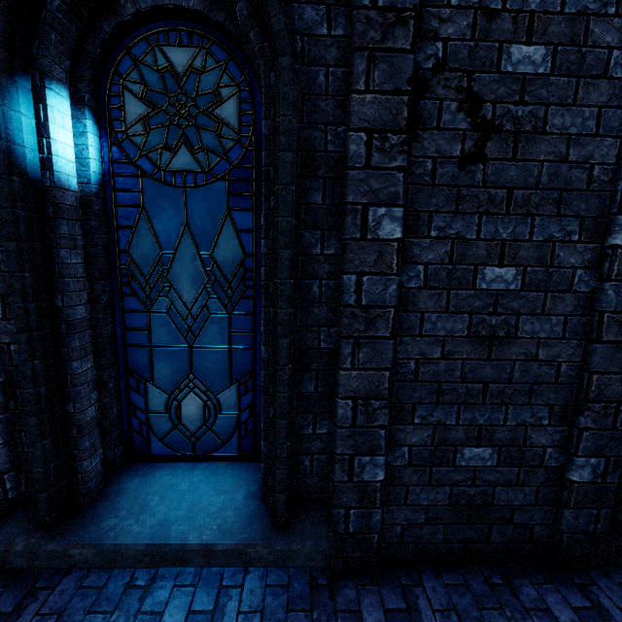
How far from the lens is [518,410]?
8.43 ft

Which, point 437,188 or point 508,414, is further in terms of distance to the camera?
point 508,414

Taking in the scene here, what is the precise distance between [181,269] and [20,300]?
1.06 metres

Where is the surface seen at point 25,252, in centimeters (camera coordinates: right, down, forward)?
(-186, -38, 203)

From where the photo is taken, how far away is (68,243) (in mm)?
2230

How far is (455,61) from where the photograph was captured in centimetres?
213

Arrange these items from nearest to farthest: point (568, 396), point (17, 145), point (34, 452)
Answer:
point (17, 145) < point (34, 452) < point (568, 396)

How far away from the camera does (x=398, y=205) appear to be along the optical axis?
2.21 m

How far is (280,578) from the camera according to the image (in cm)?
263

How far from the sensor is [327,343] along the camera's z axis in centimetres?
243

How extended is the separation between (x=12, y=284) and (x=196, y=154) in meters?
1.59

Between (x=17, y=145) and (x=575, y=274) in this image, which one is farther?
(x=575, y=274)

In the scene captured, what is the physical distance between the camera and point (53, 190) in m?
2.13

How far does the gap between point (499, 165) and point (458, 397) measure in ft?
5.84

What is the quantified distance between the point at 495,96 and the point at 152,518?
13.2ft

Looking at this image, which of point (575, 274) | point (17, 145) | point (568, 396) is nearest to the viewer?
point (17, 145)

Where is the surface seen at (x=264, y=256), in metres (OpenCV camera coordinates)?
(-0.33, -0.40, 2.25)

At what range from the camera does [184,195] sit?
260 cm

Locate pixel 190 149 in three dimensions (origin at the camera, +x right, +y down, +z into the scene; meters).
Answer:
(-0.99, -1.32, 2.54)

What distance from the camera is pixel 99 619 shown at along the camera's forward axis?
230 centimetres

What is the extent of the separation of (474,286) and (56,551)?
11.9 feet

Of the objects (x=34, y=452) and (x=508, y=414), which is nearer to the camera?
(x=34, y=452)

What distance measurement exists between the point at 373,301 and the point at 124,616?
3.00 m
